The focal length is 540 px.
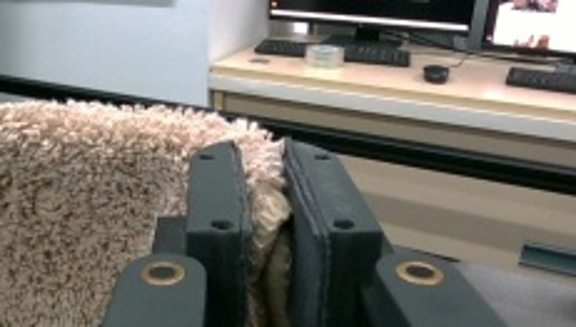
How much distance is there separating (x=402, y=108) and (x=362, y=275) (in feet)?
4.063

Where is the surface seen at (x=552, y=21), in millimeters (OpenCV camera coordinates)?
(673, -368, 1488)

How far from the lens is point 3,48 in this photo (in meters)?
1.628

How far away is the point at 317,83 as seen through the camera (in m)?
1.353

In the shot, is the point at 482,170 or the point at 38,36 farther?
the point at 38,36

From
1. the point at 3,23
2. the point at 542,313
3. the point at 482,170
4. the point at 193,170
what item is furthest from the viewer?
the point at 542,313

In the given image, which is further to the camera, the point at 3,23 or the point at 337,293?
the point at 3,23

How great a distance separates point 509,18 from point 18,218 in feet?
5.225

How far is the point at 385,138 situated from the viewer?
1.033 m

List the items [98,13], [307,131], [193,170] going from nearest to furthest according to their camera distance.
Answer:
1. [193,170]
2. [307,131]
3. [98,13]

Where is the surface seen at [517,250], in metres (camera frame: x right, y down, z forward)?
(0.535, 0.206, 1.370)

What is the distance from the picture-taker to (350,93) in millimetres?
1313

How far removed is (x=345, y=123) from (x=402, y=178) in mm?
205

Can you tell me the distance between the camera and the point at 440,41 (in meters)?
1.712

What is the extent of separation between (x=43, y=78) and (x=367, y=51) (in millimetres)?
993

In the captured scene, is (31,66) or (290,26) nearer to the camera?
(31,66)

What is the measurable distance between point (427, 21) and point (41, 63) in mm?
1173

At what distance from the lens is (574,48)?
1.490 meters

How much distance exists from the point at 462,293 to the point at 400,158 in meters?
0.967

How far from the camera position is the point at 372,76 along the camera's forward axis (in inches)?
55.49

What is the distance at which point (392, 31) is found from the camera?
1690 mm

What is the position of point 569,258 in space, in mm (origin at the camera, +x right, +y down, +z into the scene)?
(634, 215, 1334)

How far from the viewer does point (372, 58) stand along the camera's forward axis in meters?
1.548
